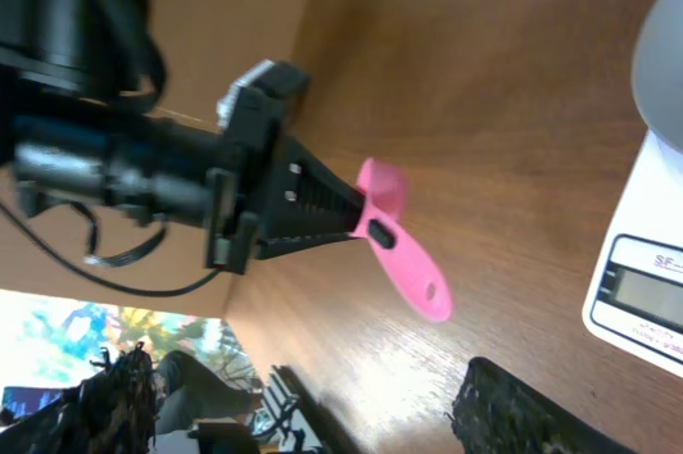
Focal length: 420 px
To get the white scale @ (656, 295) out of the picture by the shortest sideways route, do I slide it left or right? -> right
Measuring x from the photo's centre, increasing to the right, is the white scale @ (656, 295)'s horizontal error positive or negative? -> positive
